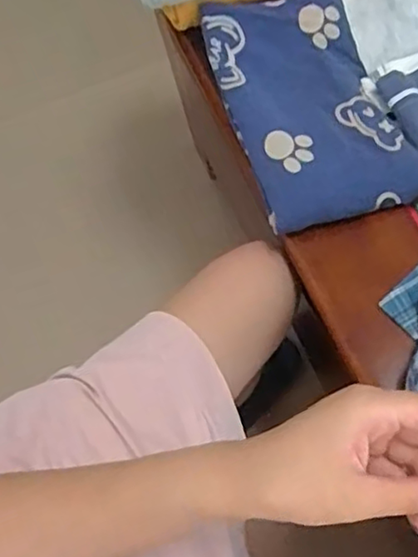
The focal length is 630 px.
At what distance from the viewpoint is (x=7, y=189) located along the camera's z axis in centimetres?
167.8

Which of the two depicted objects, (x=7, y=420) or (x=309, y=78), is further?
(x=309, y=78)

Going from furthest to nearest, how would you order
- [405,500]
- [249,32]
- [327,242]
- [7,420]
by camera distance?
1. [249,32]
2. [327,242]
3. [7,420]
4. [405,500]

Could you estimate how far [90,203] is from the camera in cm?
169.8

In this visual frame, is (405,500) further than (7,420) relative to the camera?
No

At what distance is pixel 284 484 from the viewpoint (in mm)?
289

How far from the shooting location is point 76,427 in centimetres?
49.1

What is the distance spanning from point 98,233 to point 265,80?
1.162 meters

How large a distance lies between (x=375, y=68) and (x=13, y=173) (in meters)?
1.212

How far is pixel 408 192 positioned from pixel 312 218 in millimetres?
93

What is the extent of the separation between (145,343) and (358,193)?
0.229 metres

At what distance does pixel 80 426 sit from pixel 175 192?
117.1 centimetres

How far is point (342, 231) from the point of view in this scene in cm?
57.4

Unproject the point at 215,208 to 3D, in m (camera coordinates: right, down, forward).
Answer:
(0.022, -0.176, 1.614)

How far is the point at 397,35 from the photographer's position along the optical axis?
674mm

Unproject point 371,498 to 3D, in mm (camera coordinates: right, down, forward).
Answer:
(77, 105, 288)

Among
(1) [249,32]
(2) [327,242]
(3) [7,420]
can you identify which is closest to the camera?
(3) [7,420]

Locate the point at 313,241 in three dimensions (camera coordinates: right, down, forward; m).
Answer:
(0.098, -0.034, 0.575)

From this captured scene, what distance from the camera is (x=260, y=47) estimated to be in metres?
0.639

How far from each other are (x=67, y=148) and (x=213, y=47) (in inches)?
39.86

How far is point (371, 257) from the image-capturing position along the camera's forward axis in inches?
22.43

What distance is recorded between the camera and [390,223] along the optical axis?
0.567 metres
